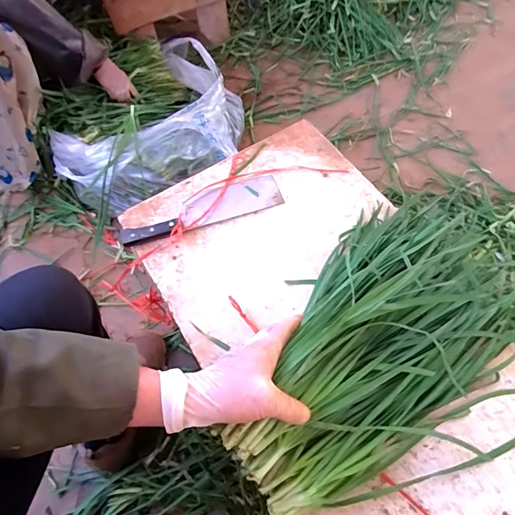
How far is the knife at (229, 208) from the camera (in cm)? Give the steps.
Opposite edges: (120, 232), (278, 187)
True size parallel to the image plane ≈ 27.7 cm
Apparent size = √((278 − 120)² + (232 − 187)²) = 164 px
Focal length ≈ 390 px
Distance from the camera = focal length × true size / apparent size = 390 × 27.7 / 164 = 65.9 cm
